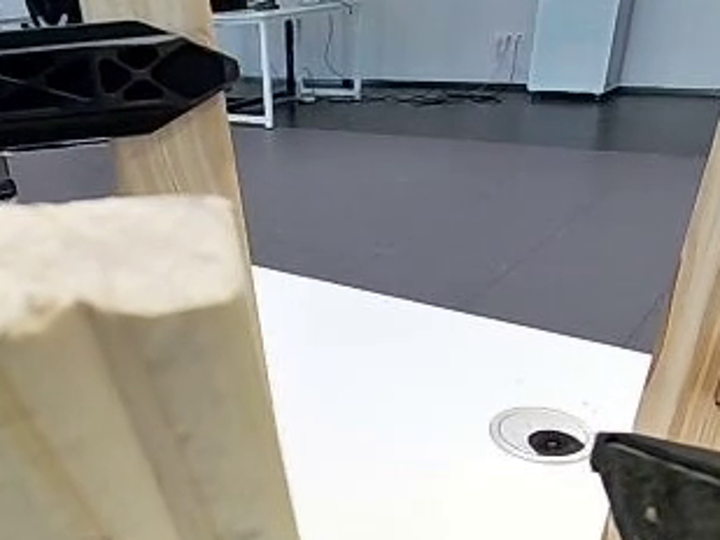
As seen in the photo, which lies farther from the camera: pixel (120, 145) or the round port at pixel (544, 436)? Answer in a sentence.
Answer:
As for pixel (120, 145) and the round port at pixel (544, 436), the farther away is the round port at pixel (544, 436).
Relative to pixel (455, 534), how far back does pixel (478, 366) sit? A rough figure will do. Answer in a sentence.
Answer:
The depth of pixel (478, 366) minus the depth of pixel (455, 534) comes out to 6in.
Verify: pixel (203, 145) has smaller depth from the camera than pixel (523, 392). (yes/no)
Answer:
yes
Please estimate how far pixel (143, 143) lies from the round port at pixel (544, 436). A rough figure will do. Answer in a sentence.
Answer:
Measured point to point, pixel (143, 143) and the round port at pixel (544, 436) are 13in apart.
